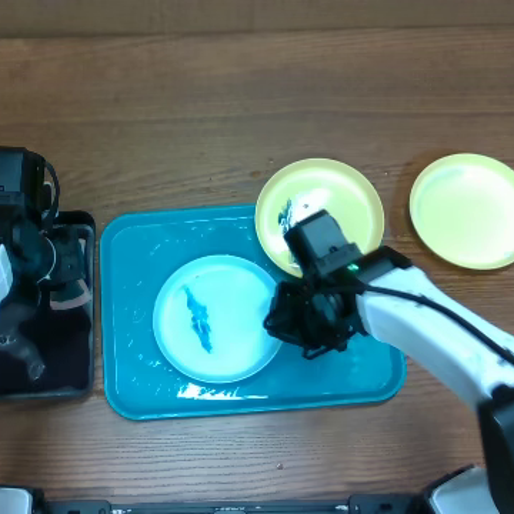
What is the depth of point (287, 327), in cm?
78.4
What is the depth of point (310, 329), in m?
0.765
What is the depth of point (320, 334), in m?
0.766
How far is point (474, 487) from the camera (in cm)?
58.1
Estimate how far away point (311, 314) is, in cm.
74.7
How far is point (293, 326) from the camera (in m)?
0.786
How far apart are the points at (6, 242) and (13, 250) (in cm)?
2.2
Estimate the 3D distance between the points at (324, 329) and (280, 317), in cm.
6.0
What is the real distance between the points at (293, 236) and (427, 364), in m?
0.223
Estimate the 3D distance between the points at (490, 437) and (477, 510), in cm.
17.7
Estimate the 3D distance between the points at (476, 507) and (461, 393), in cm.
14.5
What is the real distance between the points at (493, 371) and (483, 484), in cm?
15.0
